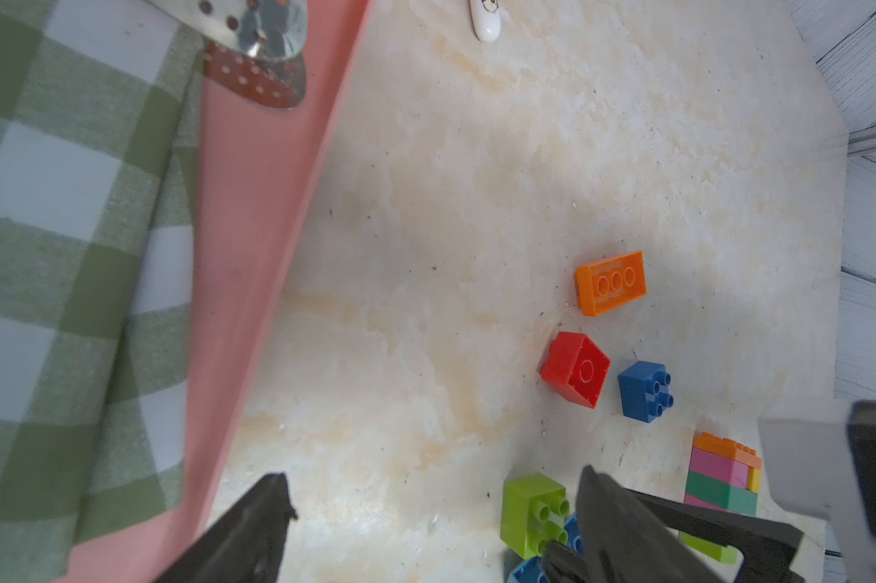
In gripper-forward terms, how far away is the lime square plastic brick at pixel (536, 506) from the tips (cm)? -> around 5.8 cm
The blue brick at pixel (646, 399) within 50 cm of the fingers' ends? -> yes
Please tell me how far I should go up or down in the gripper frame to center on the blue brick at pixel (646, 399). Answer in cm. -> down by 9.4 cm
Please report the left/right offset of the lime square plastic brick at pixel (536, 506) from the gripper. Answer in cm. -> right by 5.9 cm
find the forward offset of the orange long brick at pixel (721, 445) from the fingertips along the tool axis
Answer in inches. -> around 6.0 in
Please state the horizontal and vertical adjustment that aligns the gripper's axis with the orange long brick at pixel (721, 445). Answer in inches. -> right by 10.0 in / down by 6.6 in
